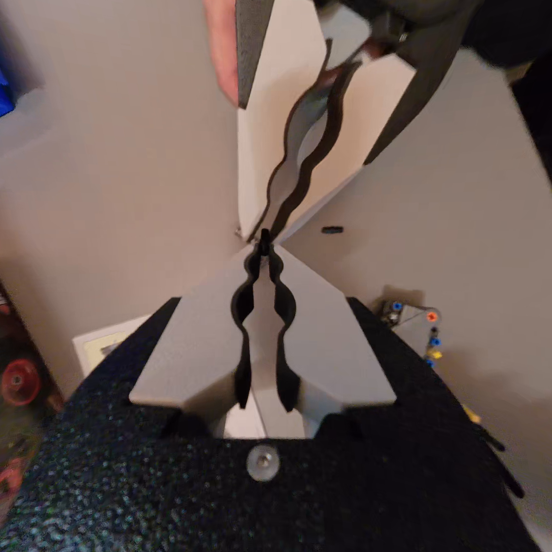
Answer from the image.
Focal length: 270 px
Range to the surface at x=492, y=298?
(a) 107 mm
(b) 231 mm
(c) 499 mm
(b) 231 mm
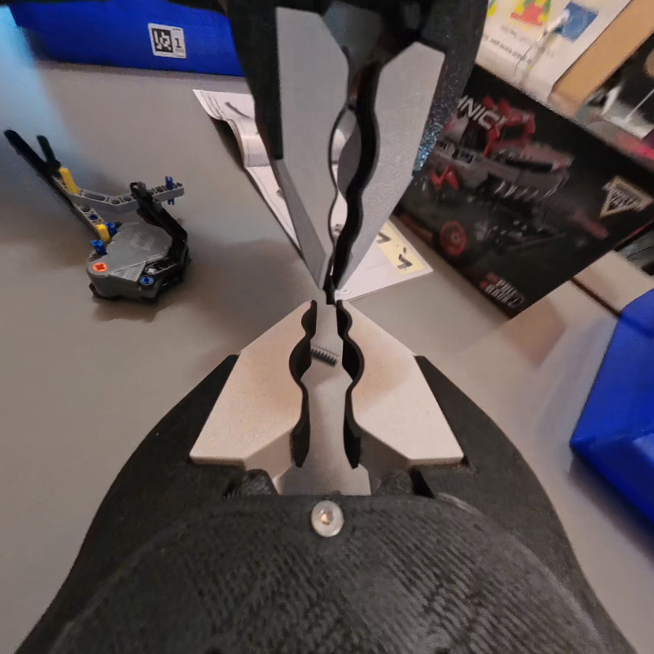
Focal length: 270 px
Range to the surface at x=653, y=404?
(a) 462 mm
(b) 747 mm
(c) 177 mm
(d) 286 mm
(c) 177 mm
